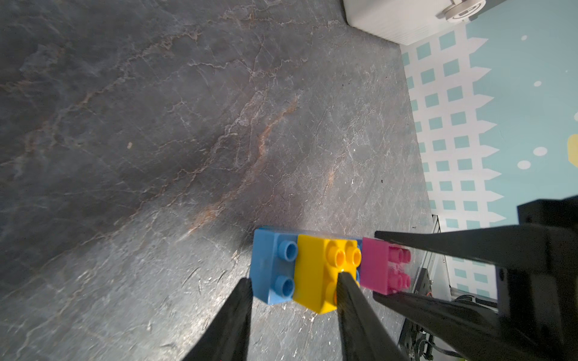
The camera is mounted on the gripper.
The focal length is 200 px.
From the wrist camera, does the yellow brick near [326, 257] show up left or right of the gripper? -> right
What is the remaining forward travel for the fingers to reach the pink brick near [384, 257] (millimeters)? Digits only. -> 36
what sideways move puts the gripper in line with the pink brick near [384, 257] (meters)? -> 0.063 to the right
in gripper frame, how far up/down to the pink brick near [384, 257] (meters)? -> 0.021 down
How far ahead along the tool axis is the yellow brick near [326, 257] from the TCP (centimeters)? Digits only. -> 0.9
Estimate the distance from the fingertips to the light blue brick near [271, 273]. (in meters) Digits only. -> 0.011
